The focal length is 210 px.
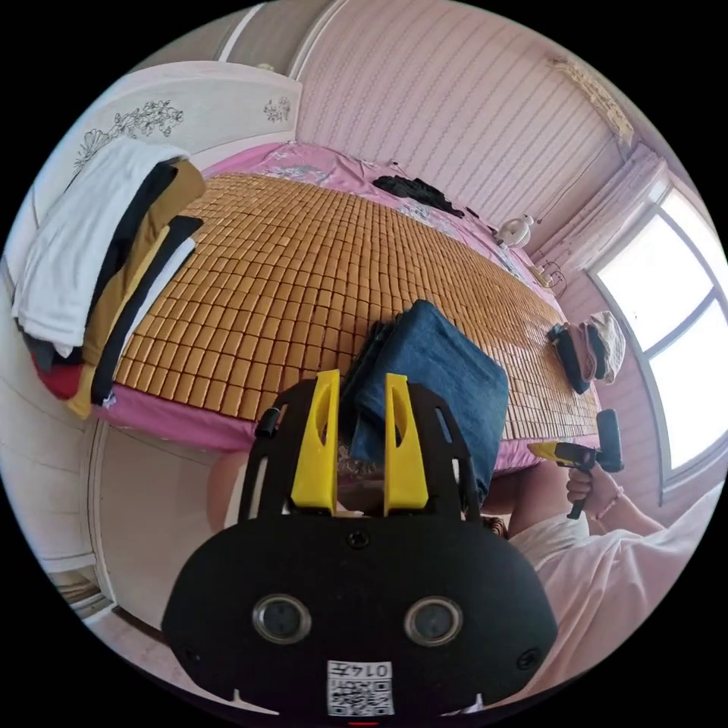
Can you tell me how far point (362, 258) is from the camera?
47.0 centimetres

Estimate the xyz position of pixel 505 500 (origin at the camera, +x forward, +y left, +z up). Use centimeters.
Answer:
(49.4, -42.5, -39.3)

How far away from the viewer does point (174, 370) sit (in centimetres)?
22.4

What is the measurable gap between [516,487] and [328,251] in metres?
0.806

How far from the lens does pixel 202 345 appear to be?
25.3 cm

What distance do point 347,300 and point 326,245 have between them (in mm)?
187

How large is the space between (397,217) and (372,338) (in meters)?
0.639

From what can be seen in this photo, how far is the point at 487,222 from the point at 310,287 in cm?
193.2

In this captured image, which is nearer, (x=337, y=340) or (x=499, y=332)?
(x=337, y=340)

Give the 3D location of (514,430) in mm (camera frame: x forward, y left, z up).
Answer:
(407, -340, -134)

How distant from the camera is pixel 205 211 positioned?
1.215 feet

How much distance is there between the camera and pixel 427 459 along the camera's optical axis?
73mm

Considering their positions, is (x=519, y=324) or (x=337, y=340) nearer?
(x=337, y=340)

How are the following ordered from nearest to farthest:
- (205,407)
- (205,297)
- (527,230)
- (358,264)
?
(205,407)
(205,297)
(358,264)
(527,230)

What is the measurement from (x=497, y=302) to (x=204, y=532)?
1295mm

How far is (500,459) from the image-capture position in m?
0.390

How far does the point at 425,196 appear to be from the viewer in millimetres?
947

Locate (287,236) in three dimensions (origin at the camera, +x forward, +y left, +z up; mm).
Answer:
(417, 180, 313)

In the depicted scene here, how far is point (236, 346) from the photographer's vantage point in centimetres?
27.2

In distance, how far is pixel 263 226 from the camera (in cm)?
40.7

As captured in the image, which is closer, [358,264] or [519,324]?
[358,264]

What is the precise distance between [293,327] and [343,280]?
0.513 ft

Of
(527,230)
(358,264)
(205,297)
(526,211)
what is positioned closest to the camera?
(205,297)
